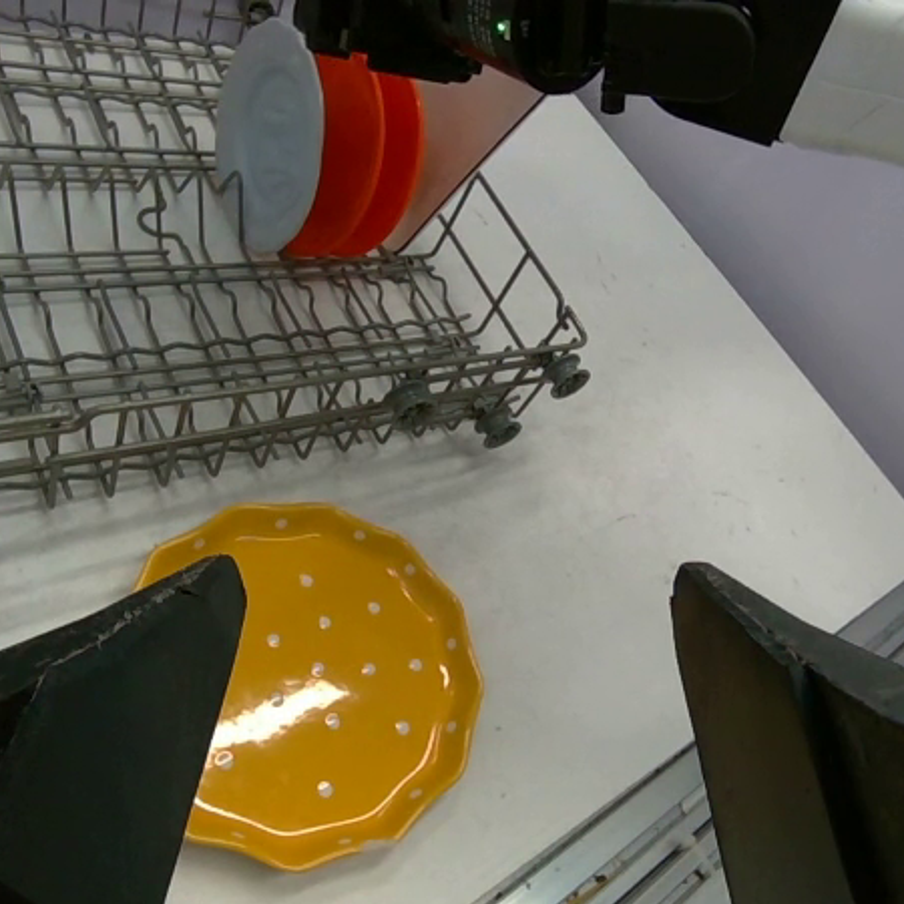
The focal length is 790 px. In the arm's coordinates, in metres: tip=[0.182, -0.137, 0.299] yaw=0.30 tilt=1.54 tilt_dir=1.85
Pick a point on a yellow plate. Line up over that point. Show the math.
Yellow plate: at (356, 688)
Spot straight below the gripper: (199, 868)
Offset right in the image: about 0.061 m
Offset up in the image: about 0.095 m
Image right, in the arm's axes = (cos(yaw), sin(yaw)) = (cos(0.30), sin(0.30)) = (0.955, 0.296)
Image up, in the arm's axes = (-sin(yaw), cos(yaw)) = (-0.296, 0.955)
Move = offset right * image right + offset up * image up = 0.061 * (0.955, 0.296) + 0.095 * (-0.296, 0.955) = (0.030, 0.109) m
Goal = tip + move = (0.182, -0.137) + (0.030, 0.109) = (0.212, -0.028) m
Distance to move = sqrt(0.030^2 + 0.109^2) = 0.113 m
Lined up before moving (within 0.02 m)? 0.113 >= 0.02, so no
